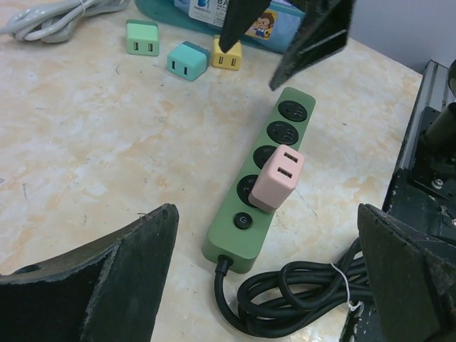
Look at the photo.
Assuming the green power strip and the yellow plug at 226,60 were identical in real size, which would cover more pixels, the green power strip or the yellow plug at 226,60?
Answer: the green power strip
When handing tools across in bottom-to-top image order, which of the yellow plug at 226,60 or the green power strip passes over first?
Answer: the green power strip
